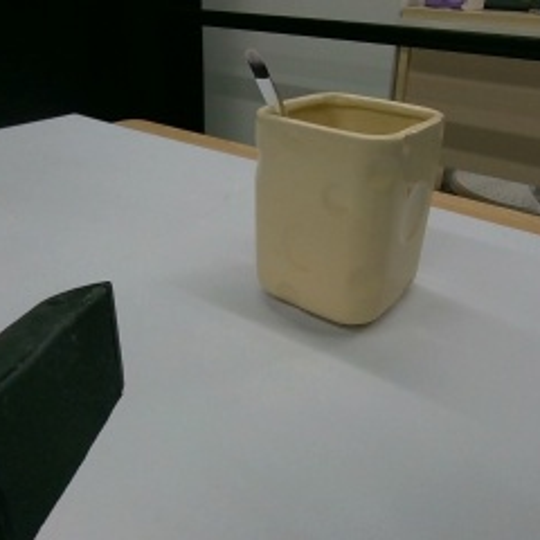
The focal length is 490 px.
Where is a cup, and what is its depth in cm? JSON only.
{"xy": [345, 203], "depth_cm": 23.0}
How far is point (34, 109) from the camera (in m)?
1.20
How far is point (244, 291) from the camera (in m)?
0.30
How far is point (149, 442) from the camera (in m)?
0.20
